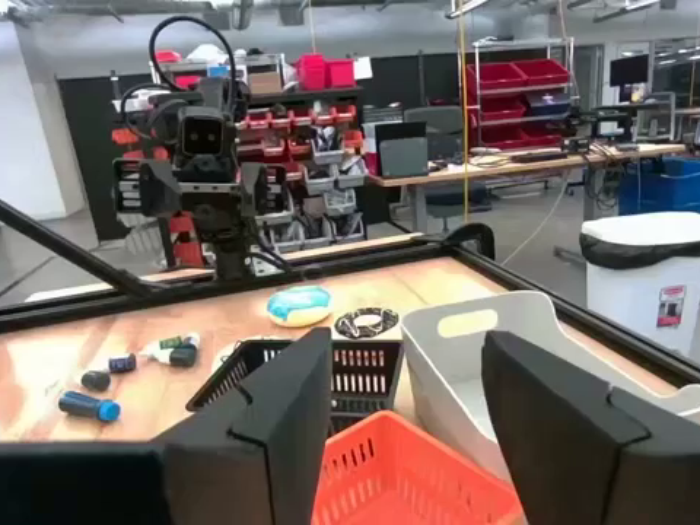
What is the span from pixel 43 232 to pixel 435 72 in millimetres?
4487

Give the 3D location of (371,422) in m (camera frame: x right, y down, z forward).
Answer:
(0.013, 0.099, 0.292)

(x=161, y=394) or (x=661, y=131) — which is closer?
(x=161, y=394)

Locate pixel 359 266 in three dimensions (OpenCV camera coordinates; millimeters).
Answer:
(15, 6, 760)

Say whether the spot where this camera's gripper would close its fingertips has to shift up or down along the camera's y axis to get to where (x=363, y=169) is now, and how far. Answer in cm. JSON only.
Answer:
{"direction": "up", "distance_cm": 46.5}

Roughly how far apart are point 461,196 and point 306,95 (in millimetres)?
1114

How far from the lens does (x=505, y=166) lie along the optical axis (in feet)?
7.711

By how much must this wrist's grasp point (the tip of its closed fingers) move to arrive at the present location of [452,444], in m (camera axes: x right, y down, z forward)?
(0.055, 0.100, 0.201)

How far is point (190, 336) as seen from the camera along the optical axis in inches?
21.11

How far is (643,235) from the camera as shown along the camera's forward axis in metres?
1.587

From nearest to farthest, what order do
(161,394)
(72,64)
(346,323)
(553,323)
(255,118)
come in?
(553,323)
(161,394)
(346,323)
(255,118)
(72,64)

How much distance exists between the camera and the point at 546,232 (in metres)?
3.455

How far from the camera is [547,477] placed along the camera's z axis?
0.074 m

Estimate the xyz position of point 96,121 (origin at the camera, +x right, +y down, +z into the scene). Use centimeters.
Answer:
(-201.6, -112.1, 380.1)

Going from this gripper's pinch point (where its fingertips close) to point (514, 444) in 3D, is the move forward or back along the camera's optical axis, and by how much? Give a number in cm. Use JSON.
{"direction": "back", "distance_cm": 2.3}

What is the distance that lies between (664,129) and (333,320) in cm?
498.2

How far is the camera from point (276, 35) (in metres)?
4.394

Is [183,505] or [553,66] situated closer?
[183,505]

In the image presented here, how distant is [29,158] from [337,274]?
15.535 feet

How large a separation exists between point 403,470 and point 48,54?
517.4 cm

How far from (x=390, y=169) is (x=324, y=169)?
0.315m

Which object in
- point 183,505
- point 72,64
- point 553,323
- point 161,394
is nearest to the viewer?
point 183,505

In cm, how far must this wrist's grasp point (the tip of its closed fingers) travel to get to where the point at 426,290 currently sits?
54.8

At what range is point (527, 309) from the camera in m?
0.409

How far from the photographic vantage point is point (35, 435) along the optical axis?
0.416 meters

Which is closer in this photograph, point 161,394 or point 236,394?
point 236,394

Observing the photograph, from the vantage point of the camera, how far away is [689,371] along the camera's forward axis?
0.385 metres
